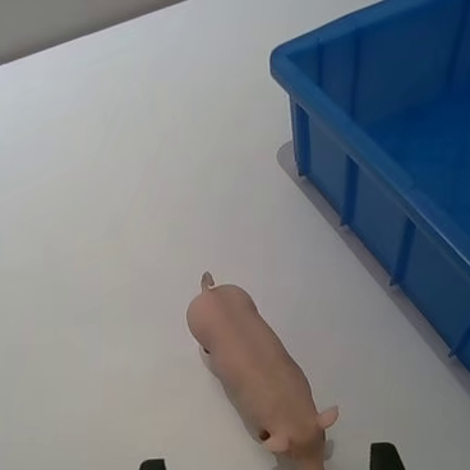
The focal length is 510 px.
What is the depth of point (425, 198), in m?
0.191
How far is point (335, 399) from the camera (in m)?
0.230
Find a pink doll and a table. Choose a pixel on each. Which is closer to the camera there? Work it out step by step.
Pink doll: pixel (250, 363), depth ≈ 19.7 cm
Table: pixel (8, 256), depth ≈ 29.2 cm
Comparison: 19.7 < 29.2
Answer: pink doll
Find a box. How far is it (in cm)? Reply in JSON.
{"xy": [416, 263], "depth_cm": 22.5}
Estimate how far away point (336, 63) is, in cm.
26.8
